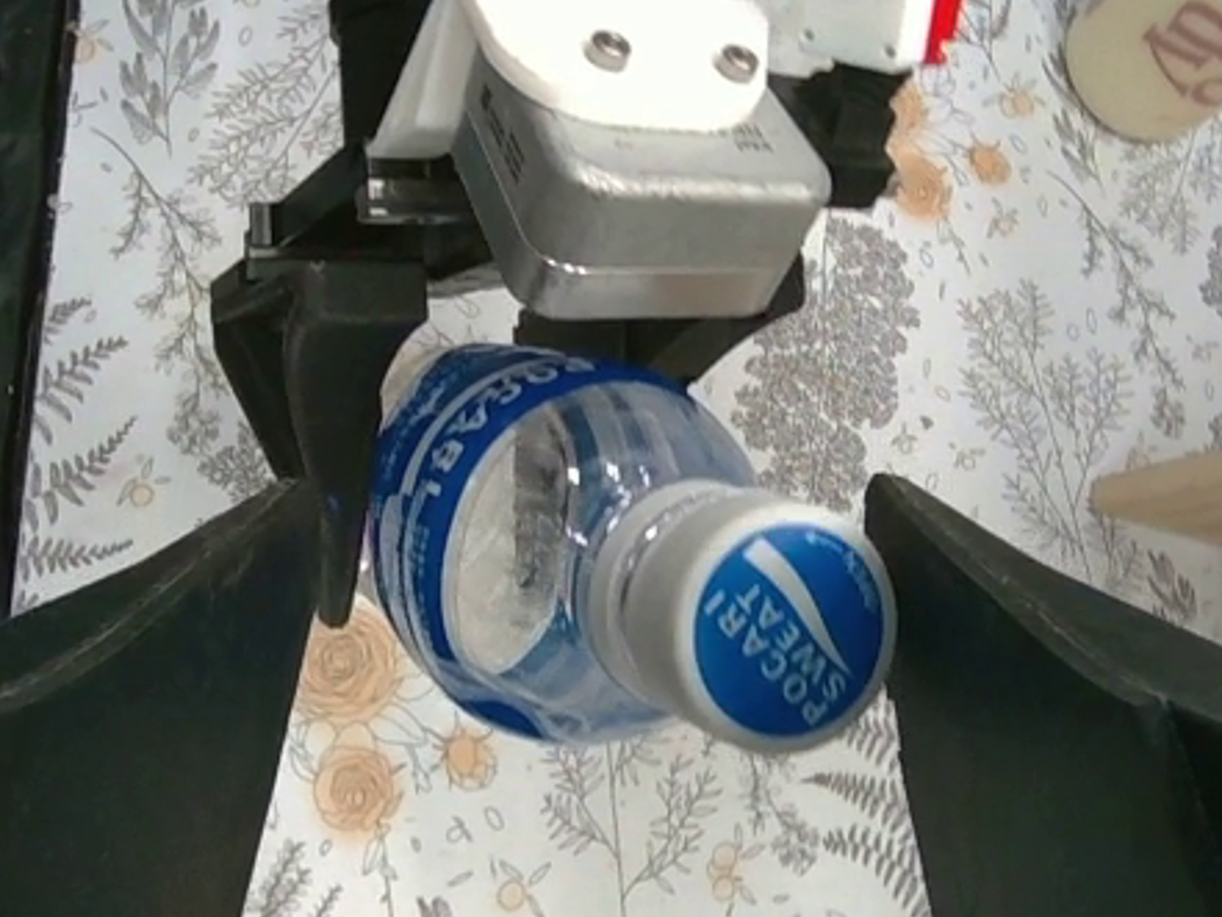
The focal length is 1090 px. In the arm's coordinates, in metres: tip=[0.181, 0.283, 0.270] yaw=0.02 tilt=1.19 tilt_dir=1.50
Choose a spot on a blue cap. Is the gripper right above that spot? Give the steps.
Blue cap: at (760, 630)
Going straight down, the gripper lands at: (584, 508)
Offset right in the picture ~ 0.015 m
Offset up in the picture ~ -0.018 m
Picture right, in the arm's axes = (cos(yaw), sin(yaw)) = (cos(0.02), sin(0.02)) = (1.000, 0.020)
Picture up, in the arm's axes = (-sin(yaw), cos(yaw)) = (-0.020, 1.000)
Move = offset right * picture right + offset up * picture up = 0.015 * (1.000, 0.020) + (-0.018) * (-0.020, 1.000) = (0.015, -0.018) m
Goal = tip + move = (0.181, 0.283) + (0.015, -0.018) = (0.196, 0.265) m
Distance to move = sqrt(0.015**2 + (-0.018)**2) = 0.023 m
Lined up (within 0.02 m)? 0.023 >= 0.02, so no
